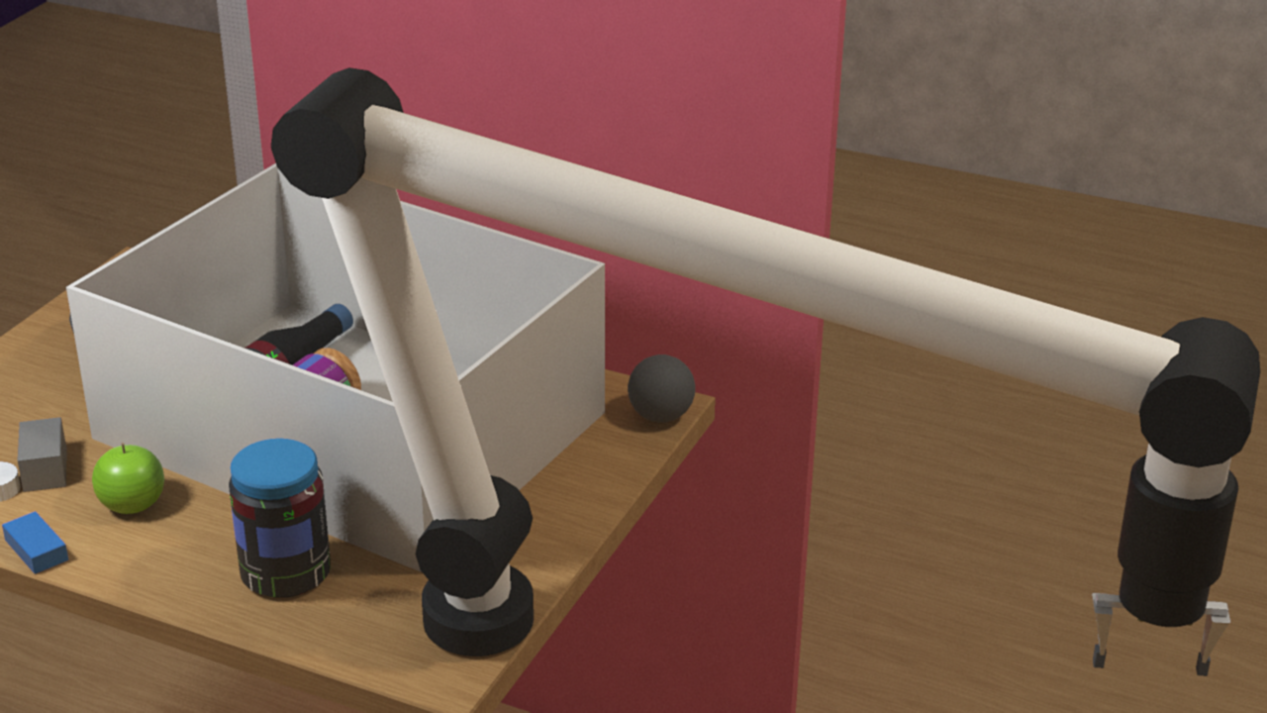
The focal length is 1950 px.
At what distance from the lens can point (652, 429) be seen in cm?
191.3

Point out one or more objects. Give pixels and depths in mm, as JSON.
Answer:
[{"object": "block", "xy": [42, 455], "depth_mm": 1803}, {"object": "ball", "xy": [661, 388], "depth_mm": 1880}]

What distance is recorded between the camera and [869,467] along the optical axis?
3.256 metres

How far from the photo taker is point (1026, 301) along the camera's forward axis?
4.371 feet

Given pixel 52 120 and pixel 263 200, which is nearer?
pixel 263 200

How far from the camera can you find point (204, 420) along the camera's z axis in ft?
5.854

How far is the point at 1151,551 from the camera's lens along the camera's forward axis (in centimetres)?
135.5

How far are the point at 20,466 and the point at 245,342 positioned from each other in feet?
1.016

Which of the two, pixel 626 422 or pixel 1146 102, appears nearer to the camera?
pixel 626 422

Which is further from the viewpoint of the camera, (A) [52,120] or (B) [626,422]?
(A) [52,120]

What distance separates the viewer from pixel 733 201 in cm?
218.5

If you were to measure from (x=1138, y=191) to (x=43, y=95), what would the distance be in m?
2.455

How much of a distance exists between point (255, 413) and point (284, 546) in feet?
0.479

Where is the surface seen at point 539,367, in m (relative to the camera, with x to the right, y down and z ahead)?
(-0.086, 0.010, 1.793)

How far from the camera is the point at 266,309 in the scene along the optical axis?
2.068 m

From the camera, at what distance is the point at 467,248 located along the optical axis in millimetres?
1925

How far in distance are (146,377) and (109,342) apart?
0.158ft

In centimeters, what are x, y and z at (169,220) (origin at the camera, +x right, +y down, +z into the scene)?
(-94.5, -27.7, 396.7)
